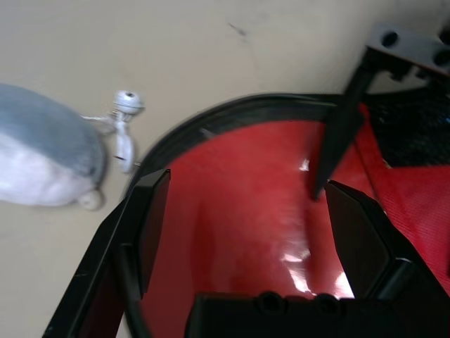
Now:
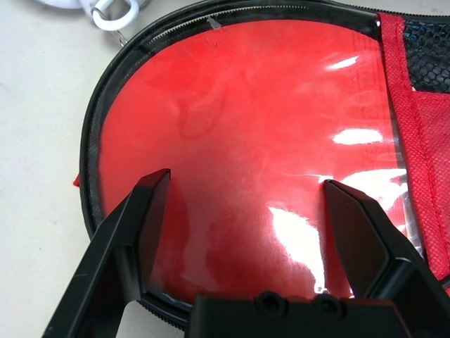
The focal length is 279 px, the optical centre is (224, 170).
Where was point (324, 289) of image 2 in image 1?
out of view
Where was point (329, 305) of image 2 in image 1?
on the gripper
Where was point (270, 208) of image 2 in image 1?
hidden
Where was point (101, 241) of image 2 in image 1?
on the gripper
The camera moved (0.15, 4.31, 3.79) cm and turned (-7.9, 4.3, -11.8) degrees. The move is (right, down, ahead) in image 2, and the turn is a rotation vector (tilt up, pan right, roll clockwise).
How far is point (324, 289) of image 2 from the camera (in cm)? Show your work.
In image 1: out of view, so can't triangulate
Depth by eye ~ 11.9 cm
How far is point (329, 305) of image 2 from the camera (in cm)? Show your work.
In image 1: it moves with the camera, so can't triangulate
Depth by eye ~ 6.1 cm
